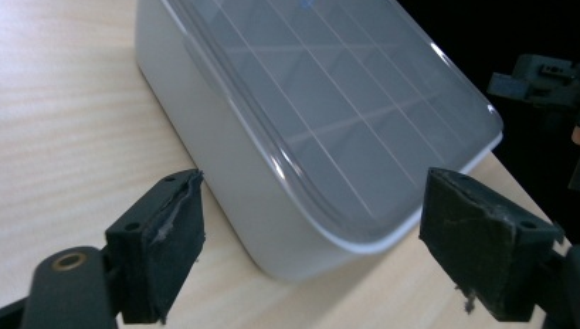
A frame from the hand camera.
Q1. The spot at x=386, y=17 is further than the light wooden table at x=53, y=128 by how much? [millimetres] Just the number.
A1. 170

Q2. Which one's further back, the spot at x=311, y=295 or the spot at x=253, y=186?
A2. spot at x=311, y=295

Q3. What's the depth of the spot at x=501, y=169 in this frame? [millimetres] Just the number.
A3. 477

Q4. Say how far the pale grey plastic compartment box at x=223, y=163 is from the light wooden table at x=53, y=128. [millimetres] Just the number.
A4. 104

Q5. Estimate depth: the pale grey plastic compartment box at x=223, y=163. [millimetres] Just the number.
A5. 182

